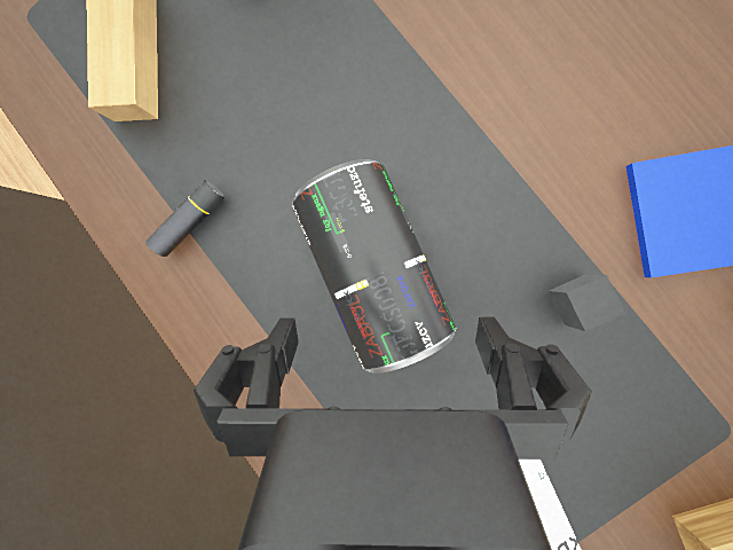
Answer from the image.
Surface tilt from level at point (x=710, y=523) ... 90°
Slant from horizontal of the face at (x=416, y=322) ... 20°
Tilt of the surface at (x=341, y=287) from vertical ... 51°
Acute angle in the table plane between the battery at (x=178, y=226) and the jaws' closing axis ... 43°
